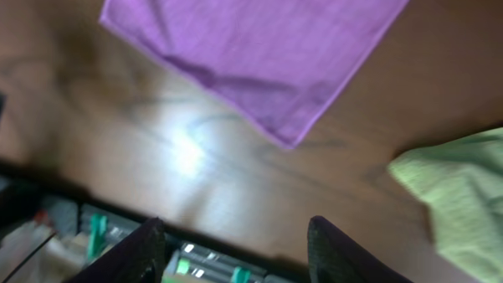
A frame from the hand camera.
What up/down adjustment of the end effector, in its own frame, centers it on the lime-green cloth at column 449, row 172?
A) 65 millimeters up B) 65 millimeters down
B

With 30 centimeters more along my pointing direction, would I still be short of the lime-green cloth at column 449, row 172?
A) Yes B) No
B

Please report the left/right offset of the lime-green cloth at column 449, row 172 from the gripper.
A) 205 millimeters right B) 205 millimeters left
A

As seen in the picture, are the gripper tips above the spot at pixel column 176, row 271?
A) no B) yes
B

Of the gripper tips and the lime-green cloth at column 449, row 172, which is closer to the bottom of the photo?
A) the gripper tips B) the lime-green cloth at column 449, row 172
A

